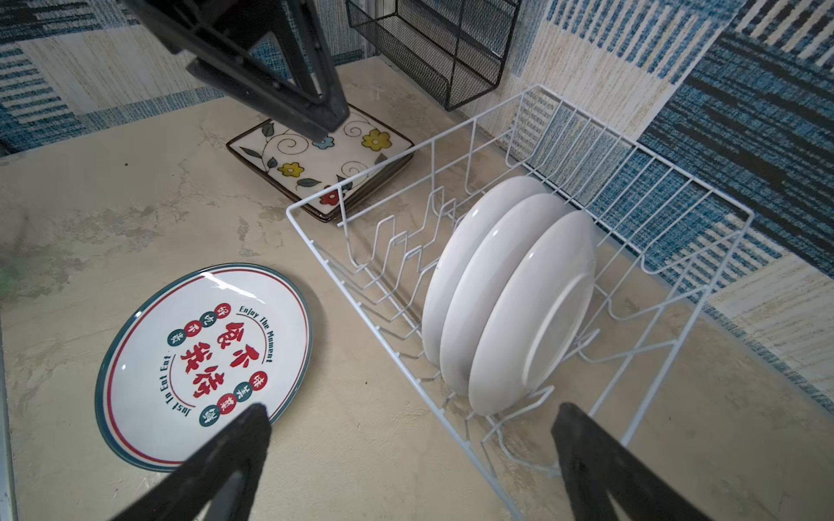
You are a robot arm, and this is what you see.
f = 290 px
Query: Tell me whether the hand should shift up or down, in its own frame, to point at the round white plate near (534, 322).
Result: down
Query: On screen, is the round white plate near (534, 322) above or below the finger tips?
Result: above
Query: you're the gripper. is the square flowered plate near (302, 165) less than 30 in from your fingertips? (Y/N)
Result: Y
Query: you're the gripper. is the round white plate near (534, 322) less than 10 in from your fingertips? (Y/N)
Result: Y
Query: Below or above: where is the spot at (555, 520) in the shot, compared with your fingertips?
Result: below
